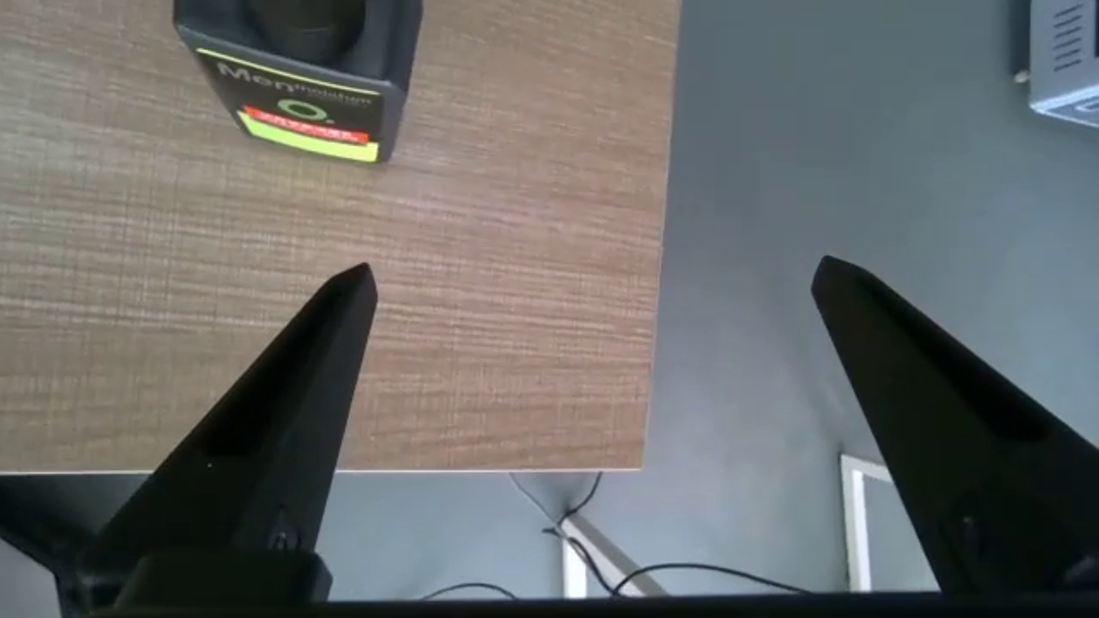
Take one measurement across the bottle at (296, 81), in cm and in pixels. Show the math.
Physical span: about 6.4 cm
Edges: (212, 81), (409, 81)
Span in pixels = 409 - 212 = 197 px
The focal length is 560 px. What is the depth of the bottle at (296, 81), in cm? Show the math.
Distance from the camera = focal length * physical span / span in pixels = 560 * 6.4 / 197 = 18.2 cm
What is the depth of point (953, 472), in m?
0.081
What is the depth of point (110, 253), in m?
0.220
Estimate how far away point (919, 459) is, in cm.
8.9
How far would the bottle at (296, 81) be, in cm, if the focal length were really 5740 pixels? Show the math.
Distance from the camera = focal length * physical span / span in pixels = 5740 * 6.4 / 197 = 186.5 cm
